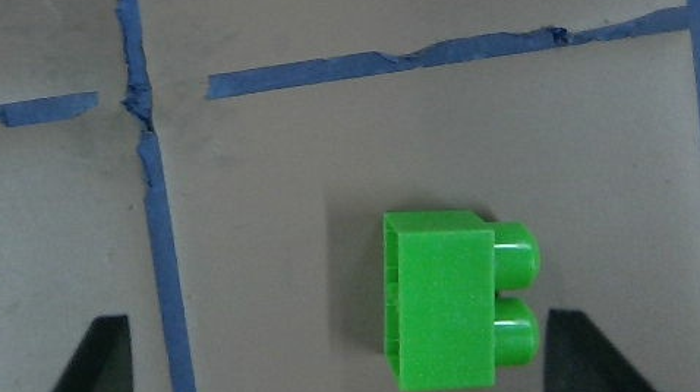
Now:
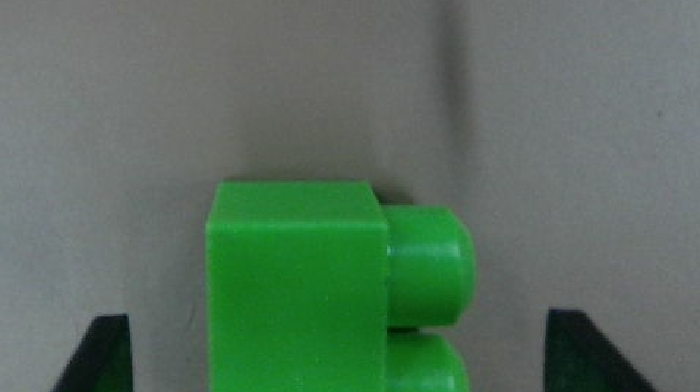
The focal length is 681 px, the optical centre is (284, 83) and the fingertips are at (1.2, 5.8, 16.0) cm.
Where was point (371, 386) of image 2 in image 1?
[487, 323]
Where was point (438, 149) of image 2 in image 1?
[510, 188]
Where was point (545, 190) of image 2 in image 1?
[571, 211]
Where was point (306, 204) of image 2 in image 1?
[444, 222]
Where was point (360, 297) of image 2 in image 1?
[480, 273]
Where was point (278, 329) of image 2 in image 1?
[437, 292]
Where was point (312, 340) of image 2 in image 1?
[455, 297]
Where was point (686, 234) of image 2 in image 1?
[653, 236]
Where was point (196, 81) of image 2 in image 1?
[371, 153]
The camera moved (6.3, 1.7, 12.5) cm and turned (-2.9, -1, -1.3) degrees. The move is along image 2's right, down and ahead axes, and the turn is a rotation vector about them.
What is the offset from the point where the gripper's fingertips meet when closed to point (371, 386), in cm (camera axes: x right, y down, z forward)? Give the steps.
In image 1: (487, 323)
Lens distortion: small
With the camera's turn undone = (487, 323) rotated by (2.9, 1, 1.3) degrees = (491, 291)
Parallax in x = 491 - 371 = 120 px
Pixels from centre = 491 - 284 = 207 px
Depth = (focal length * move right - pixels from centre * move ahead) / parallax = (681 * 6.3 - 207 * 12.5) / 120 = (4290.3 - 2587.5) / 120 = 1702.8 / 120 = 14.2 cm
Right of the camera = (x - centre x) * depth / focal length = (371 - 284) * 14.2 / 681 = 1.8 cm
Down from the camera = (y - centre y) * depth / focal length = (386 - 83) * 14.2 / 681 = 6.3 cm
From the fingertips = (right, down, depth) - fingertips = (1.8, 6.3, 14.2) - (1.2, 5.8, 16.0) = (0.6, 0.5, -1.8) cm
Would closing now pinch that exact spot? yes
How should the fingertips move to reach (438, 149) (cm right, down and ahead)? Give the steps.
In image 1: (510, 188)
Lens distortion: small
With the camera's turn undone = (510, 188) rotated by (2.9, 1, 1.3) degrees = (520, 159)
Parallax in x = 520 - 438 = 82 px
Pixels from centre = 520 - 284 = 236 px
Depth = (focal length * move right - pixels from centre * move ahead) / parallax = (681 * 6.3 - 236 * 12.5) / 82 = (4290.3 - 2950) / 82 = 1340.3 / 82 = 16.3 cm
Right of the camera = (x - centre x) * depth / focal length = (438 - 284) * 16.3 / 681 = 3.7 cm
Down from the camera = (y - centre y) * depth / focal length = (149 - 83) * 16.3 / 681 = 1.6 cm
From the fingertips = (right, down, depth) - fingertips = (3.7, 1.6, 16.3) - (1.2, 5.8, 16.0) = (2.5, -4.2, 0.3) cm
Would closing now pinch that exact spot? no
